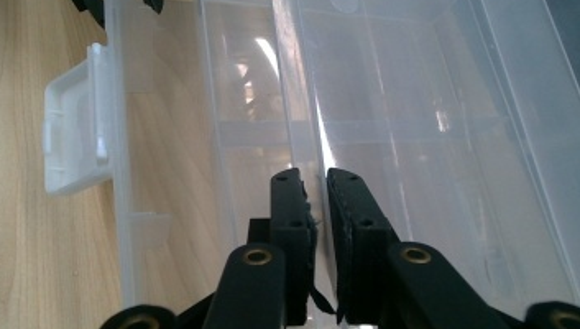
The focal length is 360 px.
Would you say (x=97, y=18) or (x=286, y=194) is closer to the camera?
(x=286, y=194)

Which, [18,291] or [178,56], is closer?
[18,291]

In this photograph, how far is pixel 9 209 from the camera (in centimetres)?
22.3

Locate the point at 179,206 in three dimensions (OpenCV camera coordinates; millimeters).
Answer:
(-81, 31, 260)

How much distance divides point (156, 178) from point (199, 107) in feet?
0.23

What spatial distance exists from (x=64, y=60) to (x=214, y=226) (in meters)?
0.17

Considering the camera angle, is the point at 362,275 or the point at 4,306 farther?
the point at 4,306

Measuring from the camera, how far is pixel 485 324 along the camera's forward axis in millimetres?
53

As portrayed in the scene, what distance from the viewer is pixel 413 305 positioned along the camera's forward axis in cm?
6.0

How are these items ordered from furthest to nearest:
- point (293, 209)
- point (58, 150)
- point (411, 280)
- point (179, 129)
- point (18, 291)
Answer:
point (179, 129), point (18, 291), point (58, 150), point (293, 209), point (411, 280)

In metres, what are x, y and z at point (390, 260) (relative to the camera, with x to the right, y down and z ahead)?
(0.020, 0.019, 0.071)

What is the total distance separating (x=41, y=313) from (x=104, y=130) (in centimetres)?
13.2

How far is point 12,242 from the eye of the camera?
0.22 metres

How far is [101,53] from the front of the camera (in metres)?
0.18

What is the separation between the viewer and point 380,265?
0.08 meters

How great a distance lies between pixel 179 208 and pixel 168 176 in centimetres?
2.5

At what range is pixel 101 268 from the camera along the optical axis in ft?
0.75

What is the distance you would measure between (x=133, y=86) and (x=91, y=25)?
0.204ft

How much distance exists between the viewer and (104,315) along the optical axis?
22.1 centimetres

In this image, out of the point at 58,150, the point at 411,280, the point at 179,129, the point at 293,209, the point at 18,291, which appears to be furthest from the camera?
the point at 179,129

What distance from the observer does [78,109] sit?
0.626ft

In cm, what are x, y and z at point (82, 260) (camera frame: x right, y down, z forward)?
(-13.5, 6.3, 22.8)

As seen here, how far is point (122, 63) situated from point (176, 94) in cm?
10.4
